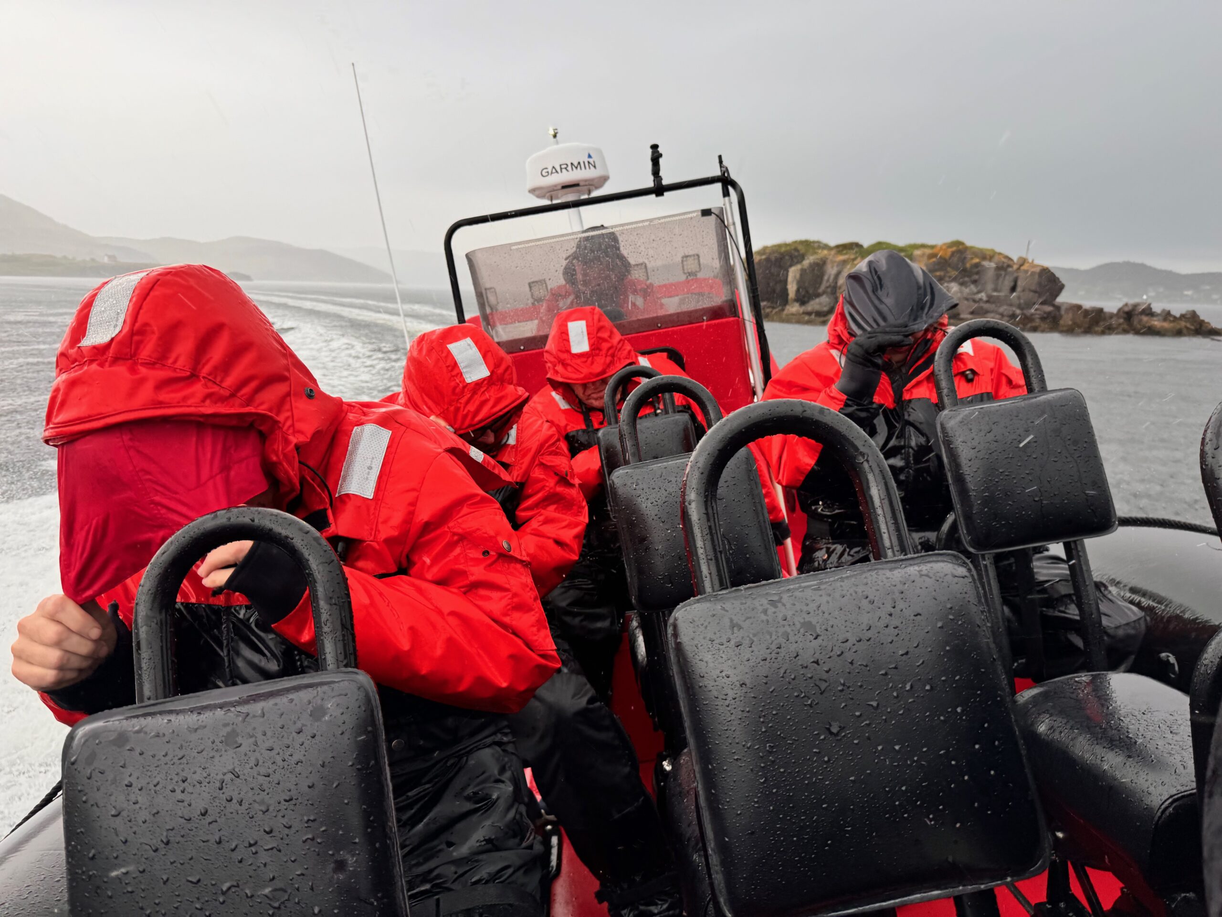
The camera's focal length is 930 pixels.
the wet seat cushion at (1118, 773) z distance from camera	142 centimeters.
